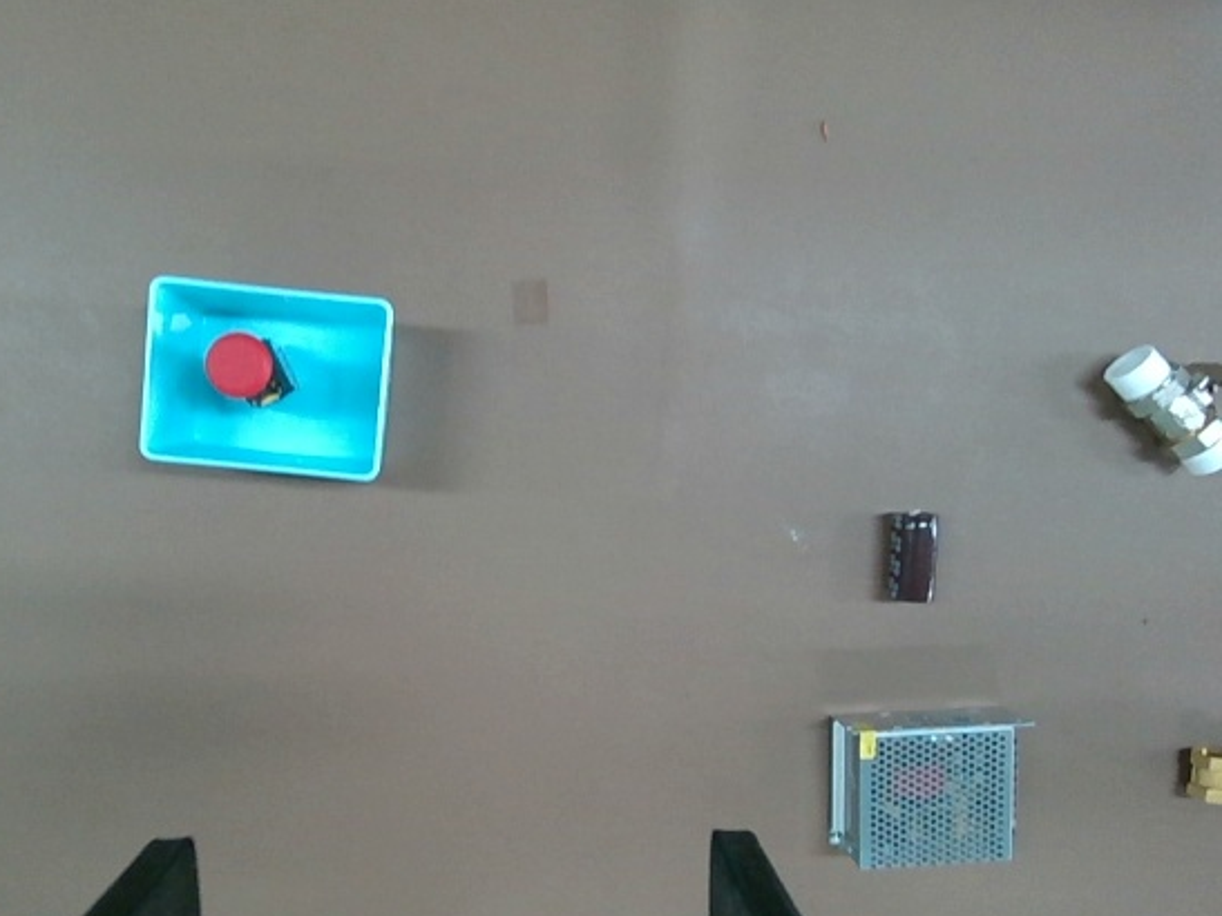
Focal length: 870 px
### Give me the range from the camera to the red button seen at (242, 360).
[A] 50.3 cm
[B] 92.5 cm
A

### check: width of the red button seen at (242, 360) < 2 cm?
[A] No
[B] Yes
A

